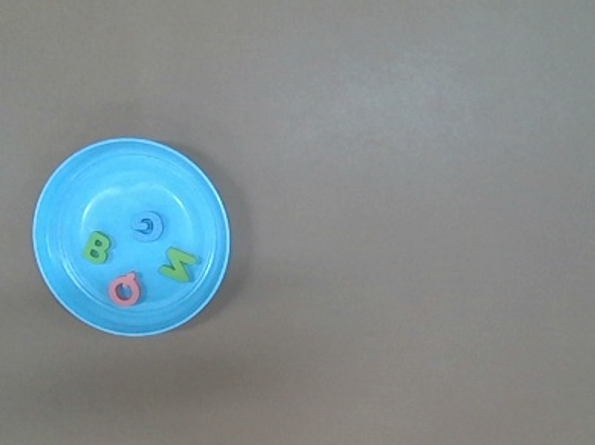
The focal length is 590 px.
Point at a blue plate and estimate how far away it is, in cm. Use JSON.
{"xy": [130, 219], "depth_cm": 60.6}
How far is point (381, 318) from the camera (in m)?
0.623
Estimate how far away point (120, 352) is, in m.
0.639
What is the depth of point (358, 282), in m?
0.617
